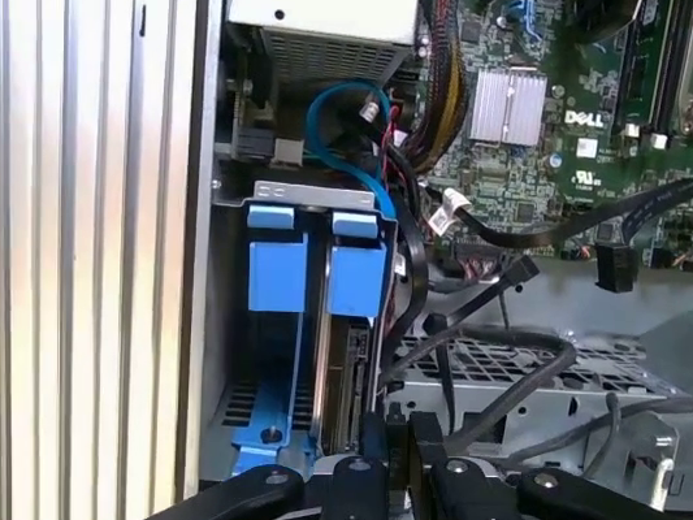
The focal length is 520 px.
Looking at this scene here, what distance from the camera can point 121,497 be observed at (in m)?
0.36

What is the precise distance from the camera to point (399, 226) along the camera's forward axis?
237 millimetres

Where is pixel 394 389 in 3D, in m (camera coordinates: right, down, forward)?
(0.025, 0.067, 0.263)

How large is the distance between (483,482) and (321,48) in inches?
5.99

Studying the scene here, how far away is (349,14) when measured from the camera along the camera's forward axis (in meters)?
0.17

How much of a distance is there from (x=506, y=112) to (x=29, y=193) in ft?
1.00

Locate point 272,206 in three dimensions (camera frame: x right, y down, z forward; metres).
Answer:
(-0.027, -0.020, 0.189)

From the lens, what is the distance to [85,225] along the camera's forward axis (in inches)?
13.17

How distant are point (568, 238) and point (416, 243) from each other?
15.2 cm

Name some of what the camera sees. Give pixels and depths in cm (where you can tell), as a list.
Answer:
- disk (358,281): 19.5 cm
- thin blue wire (311,122)

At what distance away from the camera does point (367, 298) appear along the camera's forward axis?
196 mm

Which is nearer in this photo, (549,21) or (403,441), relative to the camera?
(403,441)

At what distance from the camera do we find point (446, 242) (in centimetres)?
33.4

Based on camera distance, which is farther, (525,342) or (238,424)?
(525,342)

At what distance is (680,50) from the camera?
318 millimetres

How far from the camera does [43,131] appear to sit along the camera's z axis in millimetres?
324

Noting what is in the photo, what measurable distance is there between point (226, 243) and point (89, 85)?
7.03 inches

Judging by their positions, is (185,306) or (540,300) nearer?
(185,306)
